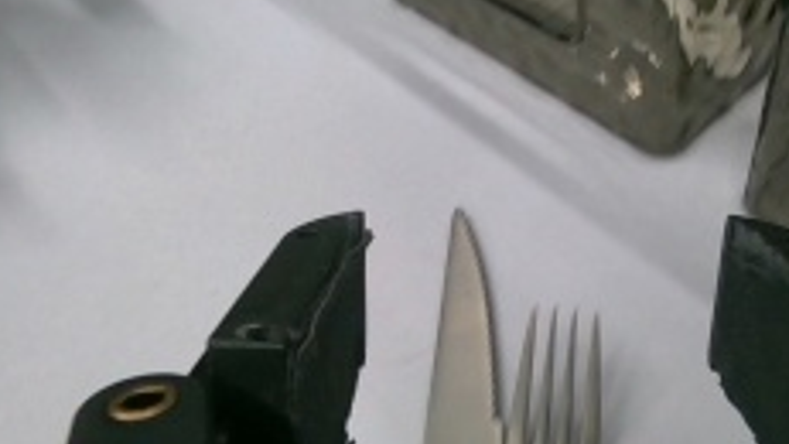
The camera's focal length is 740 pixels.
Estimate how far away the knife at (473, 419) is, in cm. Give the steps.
Actual size ≈ 1.9 cm
Endpoints: (428, 415), (499, 422)
Apparent size = √((499 - 428)² + (422 - 415)²) = 71 px
Depth = focal length · actual size / apparent size = 740 · 1.9 / 71 = 19.8 cm
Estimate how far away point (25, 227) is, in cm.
26.6
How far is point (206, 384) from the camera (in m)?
0.070
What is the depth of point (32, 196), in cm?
27.5
